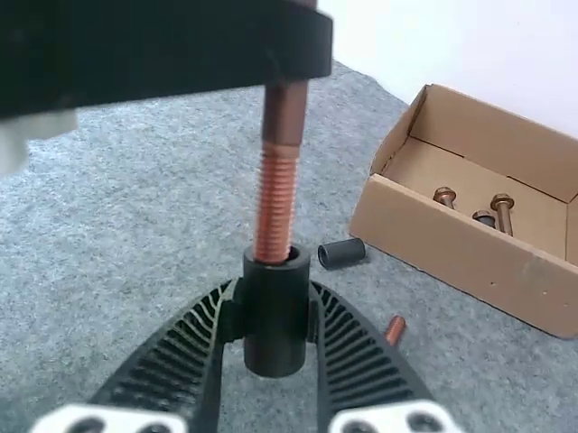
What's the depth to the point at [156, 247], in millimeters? 310 millimeters or so.
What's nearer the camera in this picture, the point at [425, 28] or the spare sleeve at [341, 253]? It's the spare sleeve at [341, 253].
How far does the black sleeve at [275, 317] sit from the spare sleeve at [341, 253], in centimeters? About 21.2 centimeters apart.
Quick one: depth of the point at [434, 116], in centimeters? Approximately 44.1 centimeters.
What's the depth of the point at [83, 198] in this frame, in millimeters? Maybe 328 millimeters.
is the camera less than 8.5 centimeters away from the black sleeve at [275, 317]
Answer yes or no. No.
